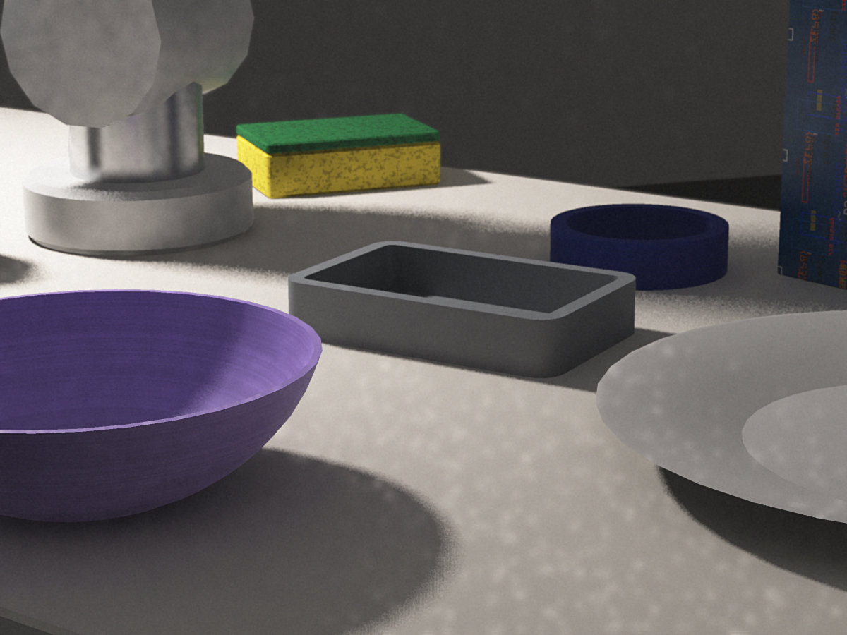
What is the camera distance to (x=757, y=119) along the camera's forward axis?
423.2 cm

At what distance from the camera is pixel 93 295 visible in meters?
0.768

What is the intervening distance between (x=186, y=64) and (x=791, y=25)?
319mm

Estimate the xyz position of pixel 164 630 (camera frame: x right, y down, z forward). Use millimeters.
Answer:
(-79, 95, 579)

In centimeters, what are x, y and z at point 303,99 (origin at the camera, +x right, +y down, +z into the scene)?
(-24.6, -44.6, 390.2)

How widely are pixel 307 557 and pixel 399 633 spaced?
0.066 m

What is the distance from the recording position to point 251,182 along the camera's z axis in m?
1.077

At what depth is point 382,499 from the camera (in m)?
0.682

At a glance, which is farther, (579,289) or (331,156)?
(331,156)

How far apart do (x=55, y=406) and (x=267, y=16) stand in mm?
3157

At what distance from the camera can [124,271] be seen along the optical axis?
99.8 centimetres

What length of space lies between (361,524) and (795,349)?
9.56 inches

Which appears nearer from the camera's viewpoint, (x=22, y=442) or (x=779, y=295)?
(x=22, y=442)

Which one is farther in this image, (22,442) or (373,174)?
(373,174)

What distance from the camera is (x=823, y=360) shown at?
807mm

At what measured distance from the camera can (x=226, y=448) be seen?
64.0cm

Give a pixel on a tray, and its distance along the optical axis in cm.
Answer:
(463, 323), 82.9 cm

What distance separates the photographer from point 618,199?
115.8 centimetres
